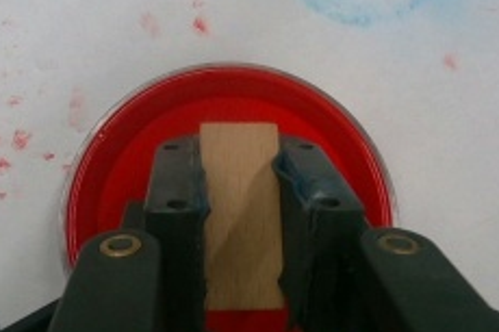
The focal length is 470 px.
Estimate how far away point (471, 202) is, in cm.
12.5
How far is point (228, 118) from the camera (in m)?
0.116
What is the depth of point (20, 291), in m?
0.122
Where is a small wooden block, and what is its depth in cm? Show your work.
Location: (244, 259)
Edges: (239, 123), (244, 308)
Span in the image = √((244 − 239)² + (308 − 123)²) = 185 px
Real span ≈ 3.9 cm
Distance from the camera = focal length × real span ÷ span in the image = 470 × 3.9 ÷ 185 = 9.9 cm
